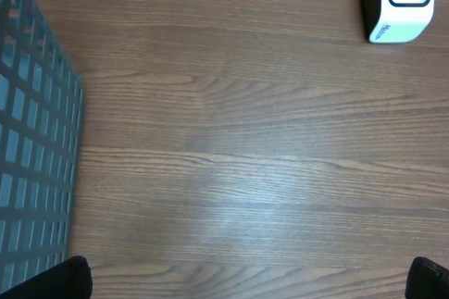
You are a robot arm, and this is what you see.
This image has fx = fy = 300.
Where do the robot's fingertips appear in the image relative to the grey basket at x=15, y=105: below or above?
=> The robot's fingertips appear below the grey basket at x=15, y=105 in the image.
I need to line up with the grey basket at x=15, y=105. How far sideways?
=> Something like 19 centimeters to the left.
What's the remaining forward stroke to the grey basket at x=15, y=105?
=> Approx. 17 centimeters.
